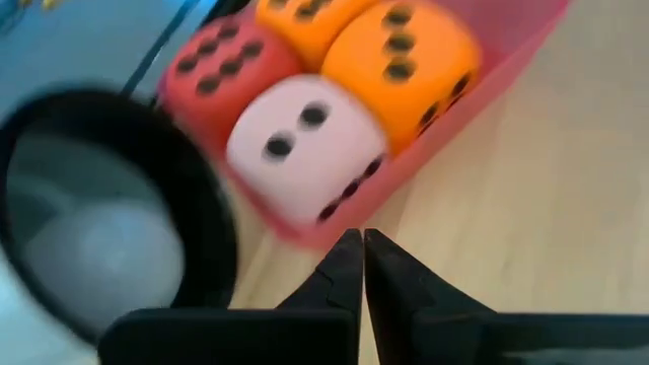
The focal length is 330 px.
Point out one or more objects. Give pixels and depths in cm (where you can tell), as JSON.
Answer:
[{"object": "pink die", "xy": [299, 147], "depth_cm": 18.5}, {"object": "white cup", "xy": [91, 223]}]

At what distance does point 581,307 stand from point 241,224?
0.768 ft

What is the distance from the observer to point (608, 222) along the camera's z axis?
8.43 inches

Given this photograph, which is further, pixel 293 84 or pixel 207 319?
pixel 293 84

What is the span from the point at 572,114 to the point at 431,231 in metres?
0.145

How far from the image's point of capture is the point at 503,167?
0.241 metres

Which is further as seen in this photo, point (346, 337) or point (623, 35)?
point (623, 35)

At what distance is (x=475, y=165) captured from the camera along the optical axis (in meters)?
0.246

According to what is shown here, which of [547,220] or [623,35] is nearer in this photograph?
[547,220]

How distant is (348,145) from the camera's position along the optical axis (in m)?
0.181

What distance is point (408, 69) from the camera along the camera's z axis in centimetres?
19.5

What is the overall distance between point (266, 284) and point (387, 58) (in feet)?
0.570

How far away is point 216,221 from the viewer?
0.558ft

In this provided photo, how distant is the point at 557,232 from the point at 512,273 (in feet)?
0.138

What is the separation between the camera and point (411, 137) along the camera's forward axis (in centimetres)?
20.0

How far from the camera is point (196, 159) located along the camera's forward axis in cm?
16.5

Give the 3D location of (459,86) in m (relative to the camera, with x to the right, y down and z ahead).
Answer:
(0.083, -0.062, 0.205)

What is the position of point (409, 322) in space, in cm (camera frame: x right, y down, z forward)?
(1.5, 2.5, 6.1)
